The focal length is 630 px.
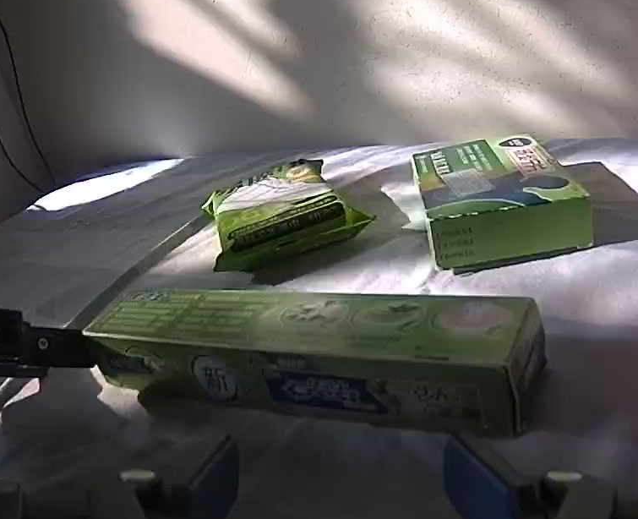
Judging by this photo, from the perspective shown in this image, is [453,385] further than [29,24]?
No

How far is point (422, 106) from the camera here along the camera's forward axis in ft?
1.677

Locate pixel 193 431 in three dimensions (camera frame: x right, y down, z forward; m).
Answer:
(-0.051, 0.068, 0.242)

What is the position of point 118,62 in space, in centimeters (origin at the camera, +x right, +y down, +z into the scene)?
(-23.3, -23.0, 68.1)

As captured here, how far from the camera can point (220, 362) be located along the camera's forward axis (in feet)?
0.770

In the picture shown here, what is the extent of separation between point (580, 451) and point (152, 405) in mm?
179

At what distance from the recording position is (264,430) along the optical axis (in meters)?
0.231

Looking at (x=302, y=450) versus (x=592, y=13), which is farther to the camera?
(x=592, y=13)

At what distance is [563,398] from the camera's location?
198 millimetres

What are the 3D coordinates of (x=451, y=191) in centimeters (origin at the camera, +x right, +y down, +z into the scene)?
(6.6, -3.5, 31.0)

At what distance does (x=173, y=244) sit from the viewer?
0.438 meters

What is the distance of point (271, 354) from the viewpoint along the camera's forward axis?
0.220m

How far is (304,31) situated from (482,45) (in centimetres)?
16.4

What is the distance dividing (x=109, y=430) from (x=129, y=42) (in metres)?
0.524

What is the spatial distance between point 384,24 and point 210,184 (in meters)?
0.207

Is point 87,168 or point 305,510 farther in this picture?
point 87,168

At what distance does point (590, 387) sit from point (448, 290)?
9.6 cm

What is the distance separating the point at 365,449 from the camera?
0.207 metres

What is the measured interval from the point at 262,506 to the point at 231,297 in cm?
9.6

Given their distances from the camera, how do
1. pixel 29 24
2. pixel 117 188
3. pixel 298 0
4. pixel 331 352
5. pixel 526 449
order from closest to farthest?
pixel 526 449
pixel 331 352
pixel 298 0
pixel 117 188
pixel 29 24

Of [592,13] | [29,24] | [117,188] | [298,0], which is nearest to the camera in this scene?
[592,13]

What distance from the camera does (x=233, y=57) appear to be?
0.592 metres

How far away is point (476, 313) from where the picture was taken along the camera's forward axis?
0.670 feet
